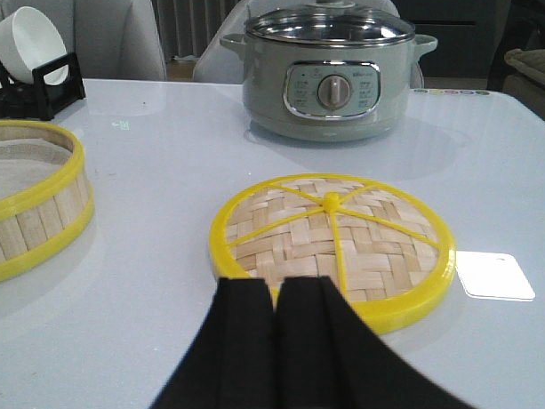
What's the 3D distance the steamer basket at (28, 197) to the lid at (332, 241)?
0.251 m

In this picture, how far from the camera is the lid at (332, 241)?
0.360 m

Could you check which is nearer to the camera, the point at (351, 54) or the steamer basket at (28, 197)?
the steamer basket at (28, 197)

